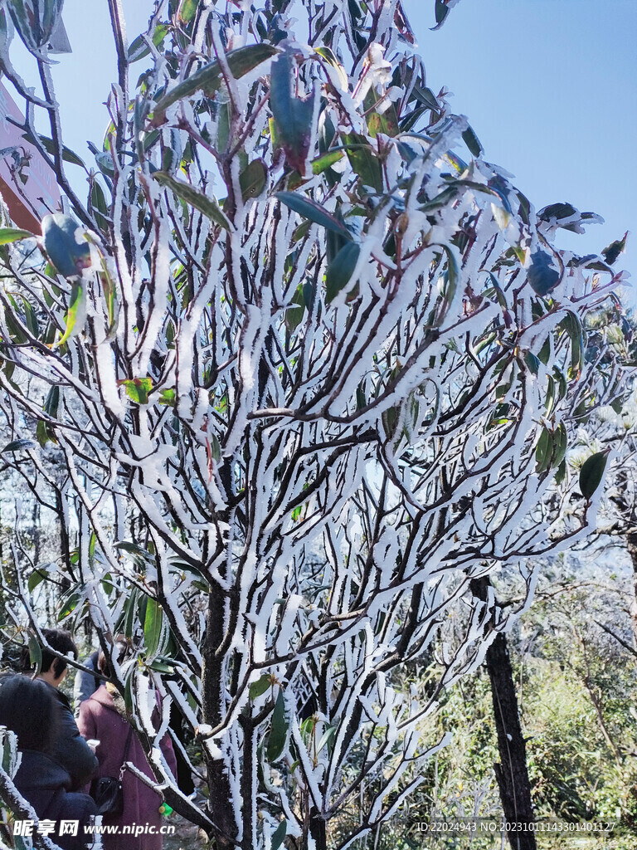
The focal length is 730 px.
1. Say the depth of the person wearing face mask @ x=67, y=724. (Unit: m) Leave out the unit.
2.86
